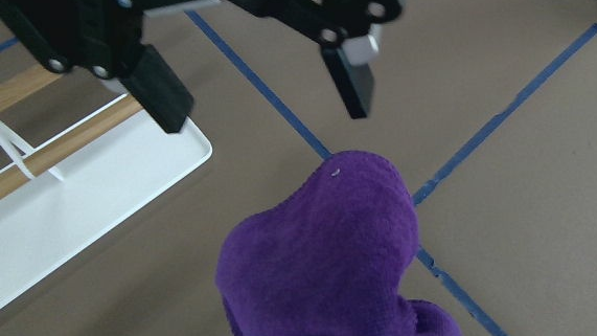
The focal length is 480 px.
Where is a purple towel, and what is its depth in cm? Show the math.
Location: (312, 268)
Opposite edges: (229, 319), (416, 251)
Span in the image = √((416 - 229)² + (319 - 251)²) = 199 px
Actual span ≈ 7.4 cm
Distance from the camera = focal length × actual span / span in the image = 480 × 7.4 / 199 = 17.8 cm
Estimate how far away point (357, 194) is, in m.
0.17
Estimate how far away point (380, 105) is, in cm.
49.4
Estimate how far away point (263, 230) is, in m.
0.18
